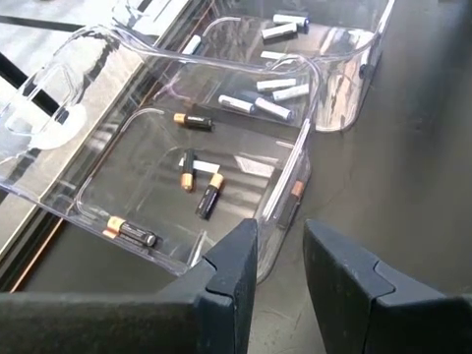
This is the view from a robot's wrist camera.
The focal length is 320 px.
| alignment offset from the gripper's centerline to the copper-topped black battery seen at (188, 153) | 8 centimeters left / 3 centimeters down |
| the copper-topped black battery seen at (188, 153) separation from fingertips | 24 centimeters |
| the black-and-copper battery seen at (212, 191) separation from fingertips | 20 centimeters |
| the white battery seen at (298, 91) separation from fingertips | 26 centimeters |
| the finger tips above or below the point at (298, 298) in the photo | above |
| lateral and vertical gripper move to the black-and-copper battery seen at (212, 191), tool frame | 5 centimeters left / 6 centimeters down |
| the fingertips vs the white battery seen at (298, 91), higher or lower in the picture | lower |
